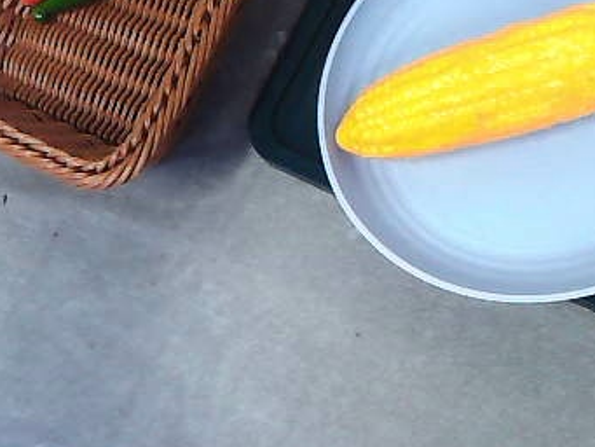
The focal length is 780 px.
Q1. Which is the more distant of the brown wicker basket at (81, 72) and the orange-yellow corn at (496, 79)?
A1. The brown wicker basket.

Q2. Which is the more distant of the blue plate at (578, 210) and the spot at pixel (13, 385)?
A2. The spot at pixel (13, 385).

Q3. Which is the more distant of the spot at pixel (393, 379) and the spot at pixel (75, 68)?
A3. The spot at pixel (75, 68).

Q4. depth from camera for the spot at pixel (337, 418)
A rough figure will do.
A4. 0.37m.

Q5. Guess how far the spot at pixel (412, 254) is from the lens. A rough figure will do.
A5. 0.35m.

